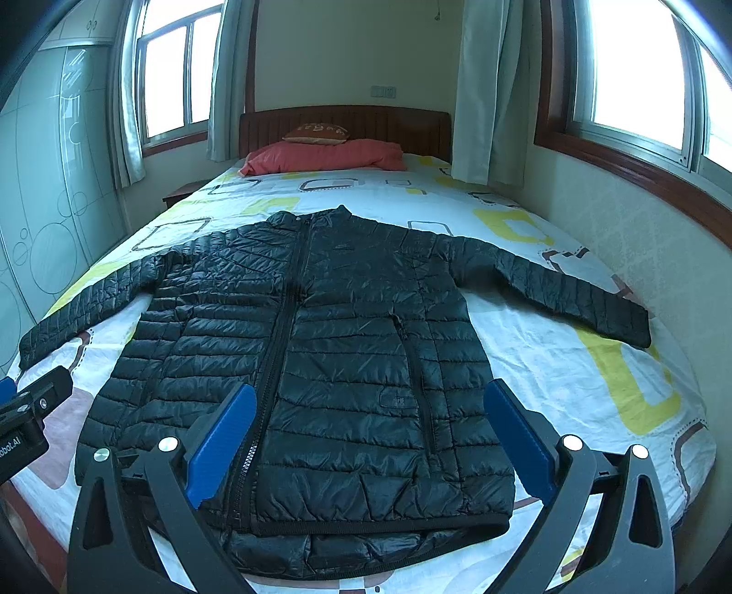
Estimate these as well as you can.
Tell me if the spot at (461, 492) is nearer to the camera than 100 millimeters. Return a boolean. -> false
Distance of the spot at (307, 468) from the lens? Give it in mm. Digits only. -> 197
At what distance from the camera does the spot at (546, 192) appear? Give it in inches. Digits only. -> 31.4
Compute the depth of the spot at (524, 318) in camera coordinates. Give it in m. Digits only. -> 0.397
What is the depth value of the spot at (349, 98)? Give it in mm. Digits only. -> 1519
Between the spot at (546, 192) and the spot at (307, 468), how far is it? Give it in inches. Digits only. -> 41.7
